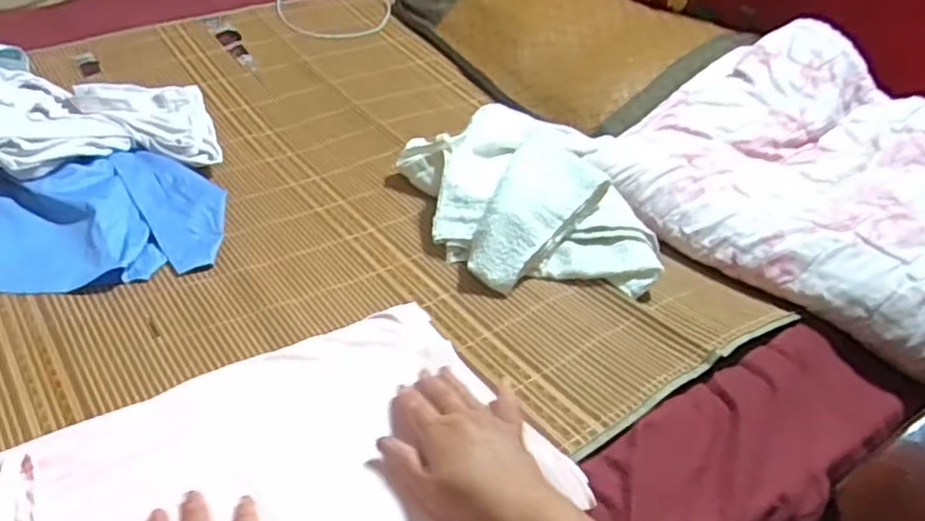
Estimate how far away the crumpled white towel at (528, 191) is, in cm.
77.1
